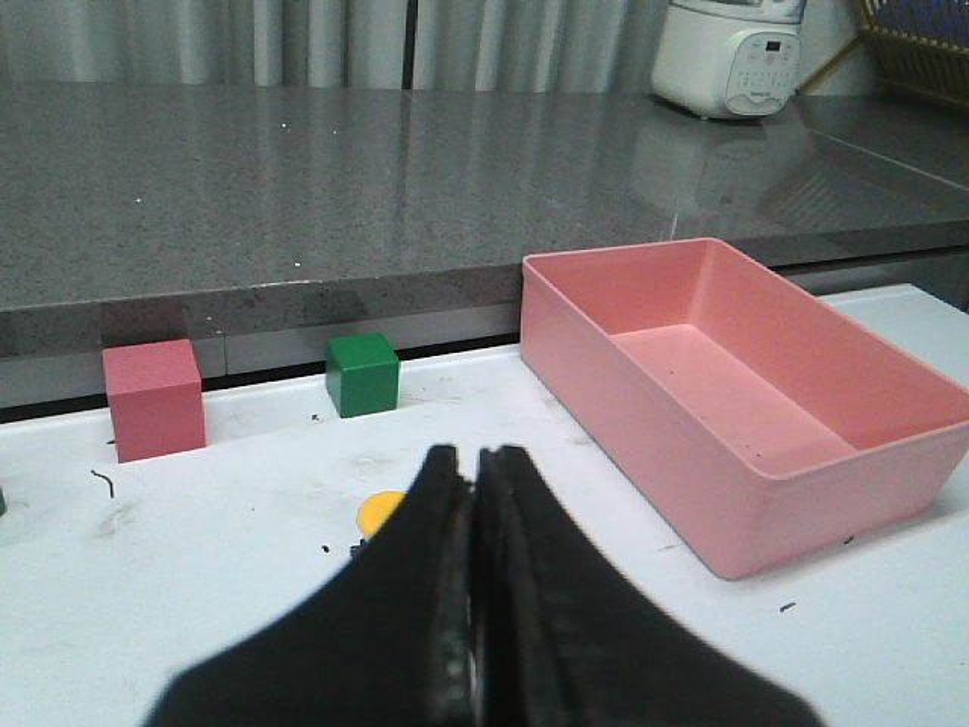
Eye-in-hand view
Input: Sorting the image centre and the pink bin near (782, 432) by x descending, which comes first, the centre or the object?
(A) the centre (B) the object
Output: B
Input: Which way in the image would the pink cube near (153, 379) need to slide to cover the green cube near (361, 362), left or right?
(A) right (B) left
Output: A
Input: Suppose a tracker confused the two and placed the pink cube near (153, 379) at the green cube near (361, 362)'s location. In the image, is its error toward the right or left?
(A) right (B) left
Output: A
